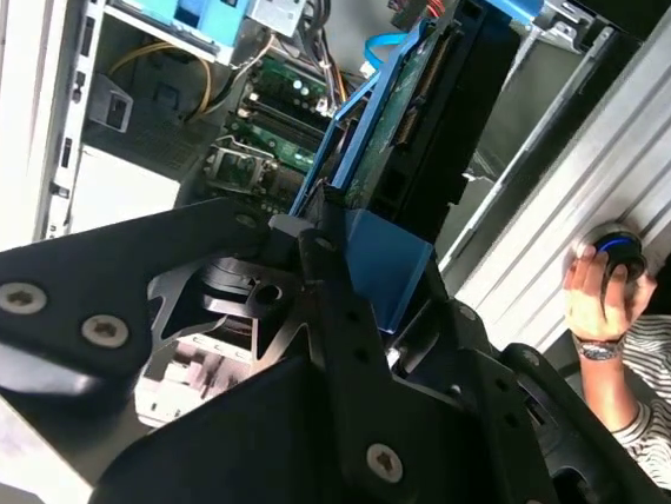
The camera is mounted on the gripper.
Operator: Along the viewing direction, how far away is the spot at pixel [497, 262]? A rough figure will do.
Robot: about 612 millimeters
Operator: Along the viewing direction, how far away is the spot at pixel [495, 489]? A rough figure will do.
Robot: about 70 millimeters
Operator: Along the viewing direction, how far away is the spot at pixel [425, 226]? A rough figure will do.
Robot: about 133 millimeters
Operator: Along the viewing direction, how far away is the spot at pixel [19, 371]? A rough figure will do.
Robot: about 62 millimeters
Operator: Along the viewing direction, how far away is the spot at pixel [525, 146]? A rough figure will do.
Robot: about 358 millimeters
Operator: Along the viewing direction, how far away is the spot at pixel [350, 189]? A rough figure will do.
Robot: about 158 millimeters
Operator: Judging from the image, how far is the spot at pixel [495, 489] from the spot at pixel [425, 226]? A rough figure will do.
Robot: about 77 millimeters
